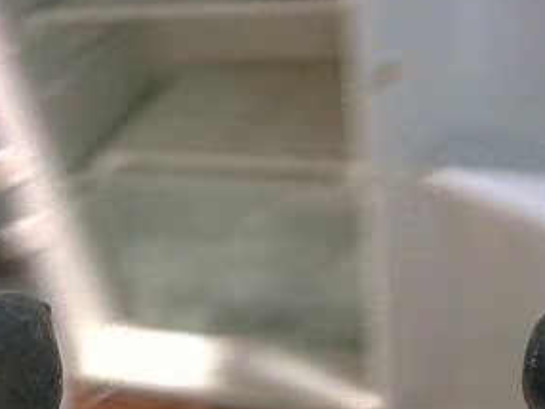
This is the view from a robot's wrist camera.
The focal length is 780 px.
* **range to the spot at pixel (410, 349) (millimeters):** 558
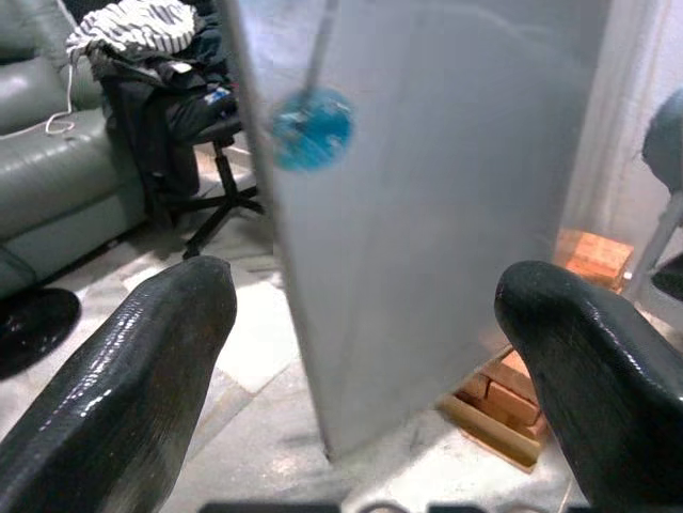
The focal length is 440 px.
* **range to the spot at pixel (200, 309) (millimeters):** 81
